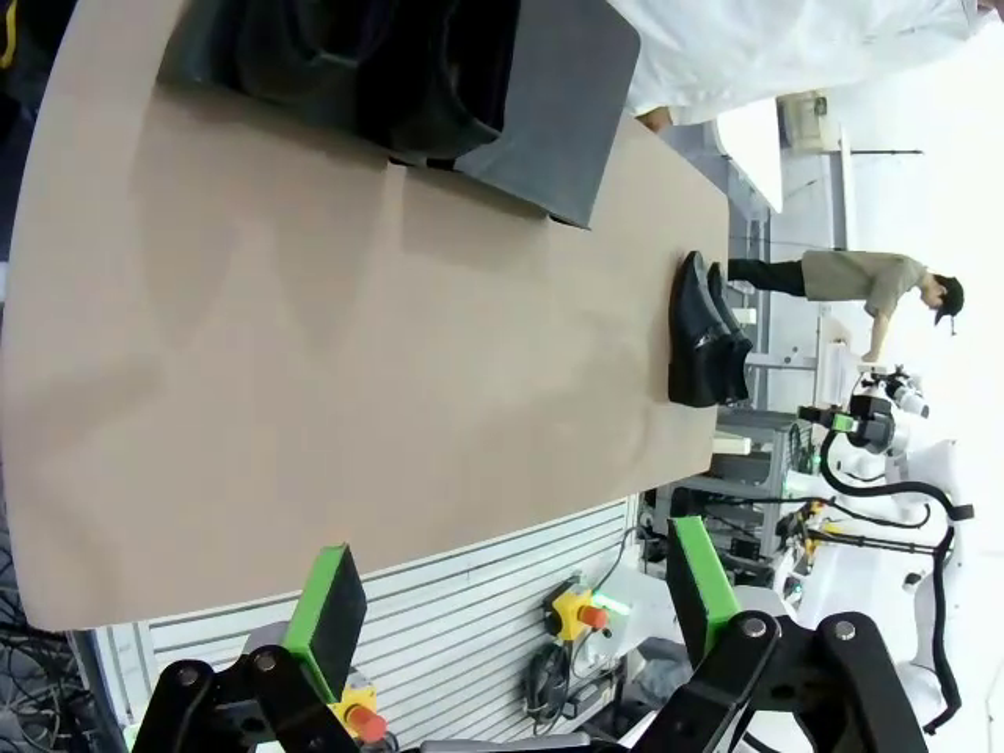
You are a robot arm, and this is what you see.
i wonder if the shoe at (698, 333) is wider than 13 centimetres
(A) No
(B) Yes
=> (A)
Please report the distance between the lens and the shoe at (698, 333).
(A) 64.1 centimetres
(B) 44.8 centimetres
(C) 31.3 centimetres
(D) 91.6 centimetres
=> (D)
